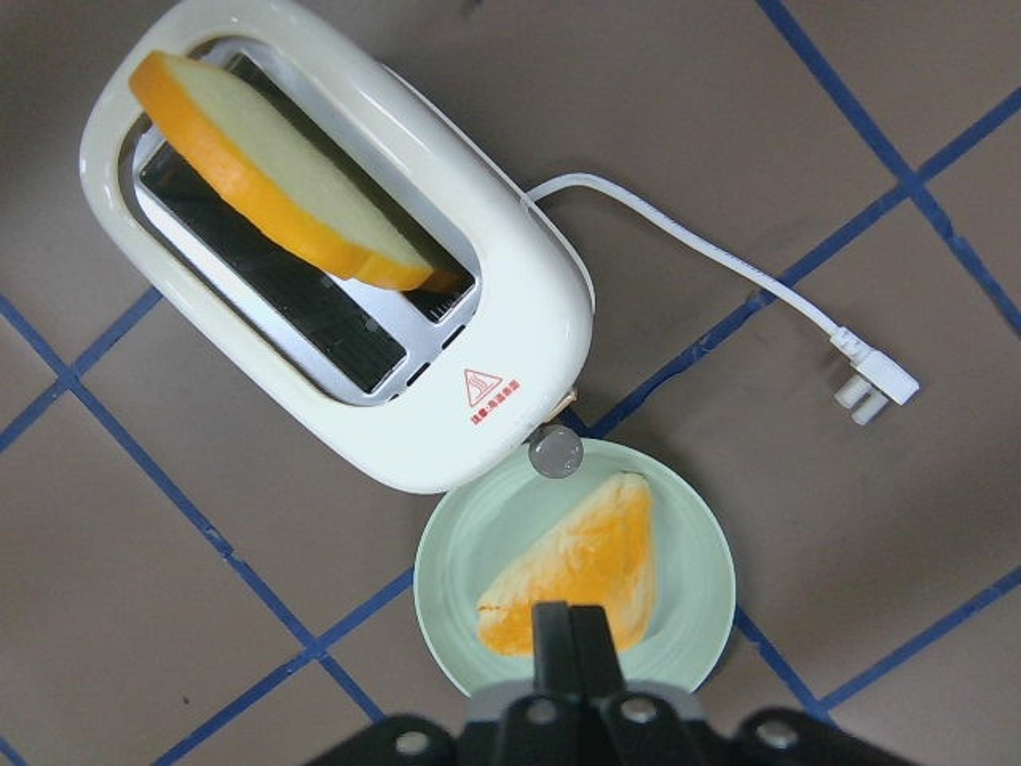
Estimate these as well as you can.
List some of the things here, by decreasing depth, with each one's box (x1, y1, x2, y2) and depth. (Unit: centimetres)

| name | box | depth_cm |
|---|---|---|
| light green plate | [413, 439, 735, 694] | 47.3 |
| toy bread slice | [477, 472, 656, 656] | 42.9 |
| white toaster | [80, 0, 593, 493] | 30.4 |
| toy bread slice | [129, 51, 434, 290] | 23.1 |

